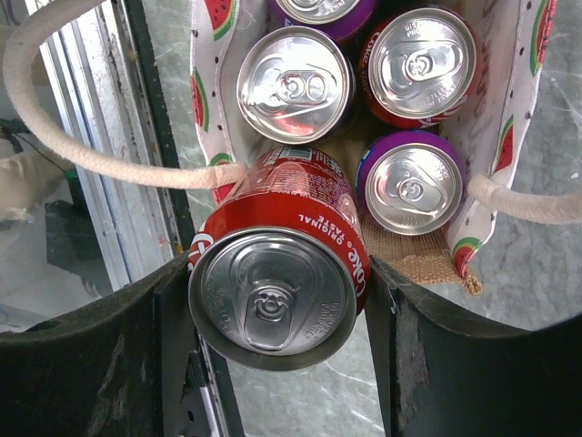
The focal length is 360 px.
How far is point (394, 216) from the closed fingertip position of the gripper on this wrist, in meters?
0.084

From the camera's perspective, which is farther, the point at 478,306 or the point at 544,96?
the point at 478,306

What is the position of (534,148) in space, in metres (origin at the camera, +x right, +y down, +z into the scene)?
(0.192, -0.054, 0.287)

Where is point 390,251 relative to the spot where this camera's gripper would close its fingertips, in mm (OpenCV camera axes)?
(58, 4, 63)

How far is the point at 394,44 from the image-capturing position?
0.603 feet

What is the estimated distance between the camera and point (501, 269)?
1.053 ft

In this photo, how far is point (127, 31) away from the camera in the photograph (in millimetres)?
340

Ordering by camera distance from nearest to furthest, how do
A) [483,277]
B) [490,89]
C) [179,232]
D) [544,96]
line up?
1. [490,89]
2. [544,96]
3. [483,277]
4. [179,232]

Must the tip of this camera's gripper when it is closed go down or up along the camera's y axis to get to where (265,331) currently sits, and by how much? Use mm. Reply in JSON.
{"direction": "down", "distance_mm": 22}

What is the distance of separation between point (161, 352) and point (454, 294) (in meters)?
0.306

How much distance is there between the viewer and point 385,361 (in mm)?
107

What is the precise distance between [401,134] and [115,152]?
295mm

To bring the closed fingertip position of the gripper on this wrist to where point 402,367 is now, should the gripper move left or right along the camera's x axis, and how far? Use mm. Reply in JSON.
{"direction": "right", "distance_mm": 30}

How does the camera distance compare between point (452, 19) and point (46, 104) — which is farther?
point (46, 104)

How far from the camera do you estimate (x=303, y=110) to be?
0.171 metres

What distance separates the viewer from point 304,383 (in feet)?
1.318

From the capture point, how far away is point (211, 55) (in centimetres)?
19.3

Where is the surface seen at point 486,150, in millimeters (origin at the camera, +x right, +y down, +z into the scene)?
(101, -35, 189)

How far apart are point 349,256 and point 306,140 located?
0.076 m

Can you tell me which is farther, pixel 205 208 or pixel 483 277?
pixel 205 208

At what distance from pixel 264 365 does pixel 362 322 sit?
257mm

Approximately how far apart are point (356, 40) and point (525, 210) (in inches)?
5.13

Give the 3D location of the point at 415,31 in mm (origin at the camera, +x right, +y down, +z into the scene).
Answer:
(60, -94, 180)

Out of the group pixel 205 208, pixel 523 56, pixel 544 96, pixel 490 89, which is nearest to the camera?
pixel 523 56

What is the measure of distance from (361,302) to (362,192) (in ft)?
0.321

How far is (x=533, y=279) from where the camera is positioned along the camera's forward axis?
12.52 inches

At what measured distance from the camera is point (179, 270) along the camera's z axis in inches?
4.61
